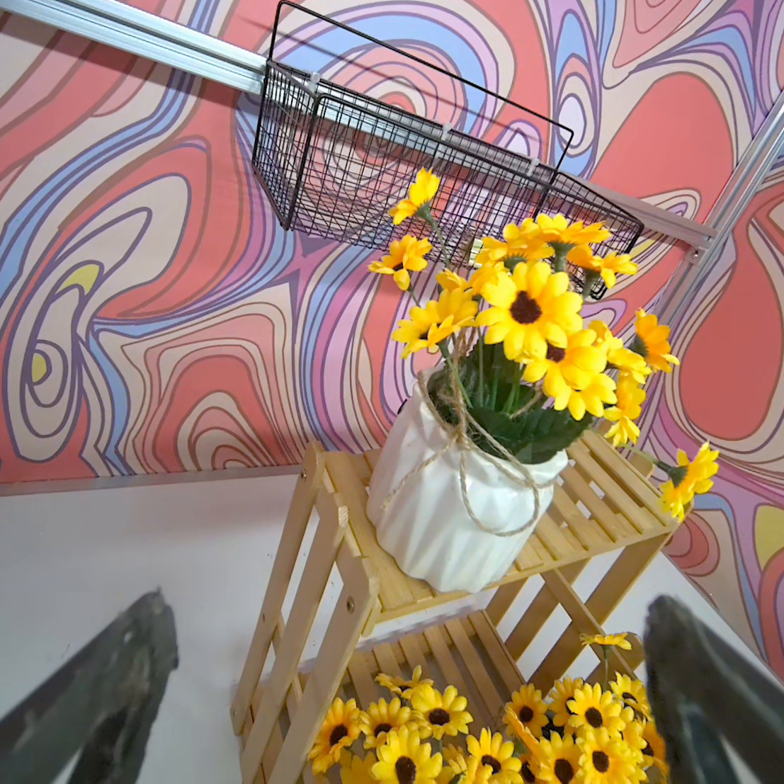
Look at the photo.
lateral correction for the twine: right 2.7 centimetres
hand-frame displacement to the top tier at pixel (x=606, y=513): right 15.1 centimetres, down 16.6 centimetres, forward 19.6 centimetres
